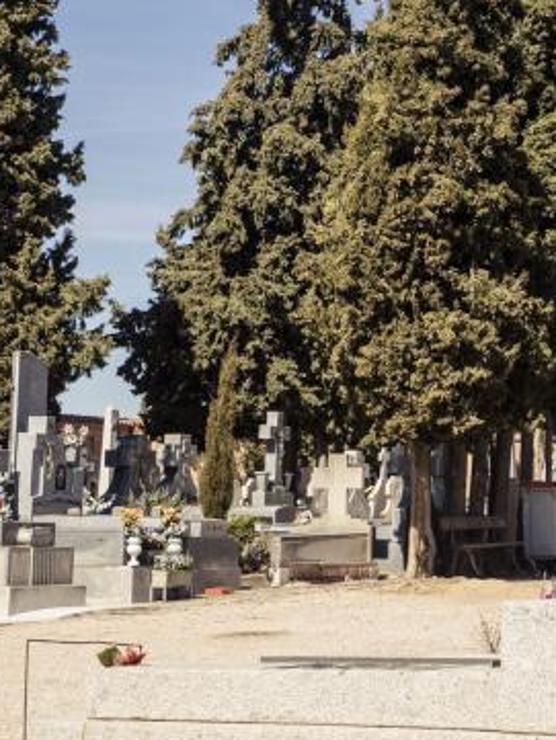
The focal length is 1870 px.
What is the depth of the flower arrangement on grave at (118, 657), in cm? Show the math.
Endpoints: (96, 656), (147, 653)
Physical size ≈ 26.3 cm
Size in the image = √((147 - 96)² + (656 - 653)²) = 51 px
Depth = focal length · physical size / size in the image = 1870 · 26.3 / 51 = 964.3 cm
